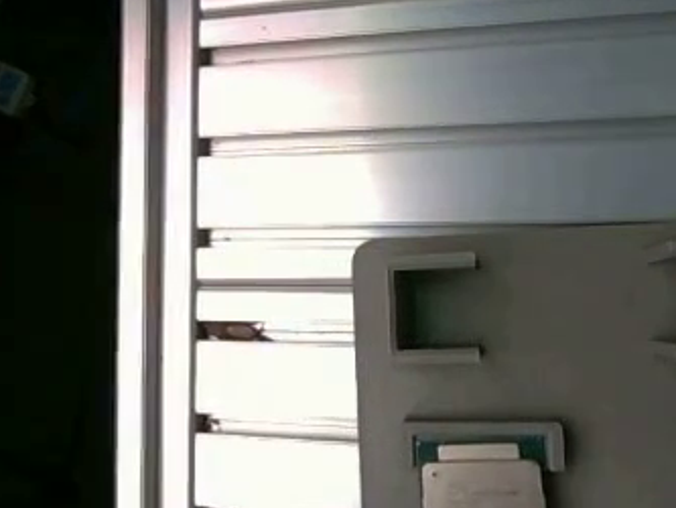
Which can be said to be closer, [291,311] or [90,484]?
[291,311]

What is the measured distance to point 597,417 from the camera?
0.308 metres

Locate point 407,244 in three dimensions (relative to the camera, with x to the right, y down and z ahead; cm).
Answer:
(2.6, -0.3, 31.7)

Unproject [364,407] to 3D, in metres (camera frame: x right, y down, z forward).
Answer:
(0.010, 0.060, 0.317)

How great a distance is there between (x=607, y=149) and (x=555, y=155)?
1.9 cm

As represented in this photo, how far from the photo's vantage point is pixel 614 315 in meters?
0.310

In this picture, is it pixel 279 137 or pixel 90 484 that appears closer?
pixel 279 137

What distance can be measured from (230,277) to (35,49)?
113.0 centimetres

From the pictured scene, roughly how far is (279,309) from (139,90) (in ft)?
0.357

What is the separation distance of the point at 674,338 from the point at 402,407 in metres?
0.100

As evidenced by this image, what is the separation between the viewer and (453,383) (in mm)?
314

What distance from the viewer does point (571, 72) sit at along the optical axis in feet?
1.052

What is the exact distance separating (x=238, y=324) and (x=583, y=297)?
0.436 ft

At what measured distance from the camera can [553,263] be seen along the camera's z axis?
0.314m

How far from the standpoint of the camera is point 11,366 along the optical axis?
127.3cm

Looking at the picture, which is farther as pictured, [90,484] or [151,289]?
[90,484]

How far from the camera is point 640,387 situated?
0.307 meters

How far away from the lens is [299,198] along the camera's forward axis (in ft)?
1.086

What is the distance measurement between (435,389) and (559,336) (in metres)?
0.049

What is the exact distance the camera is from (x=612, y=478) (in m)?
0.306

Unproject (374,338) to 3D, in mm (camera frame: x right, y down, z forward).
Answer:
(13, 33, 317)
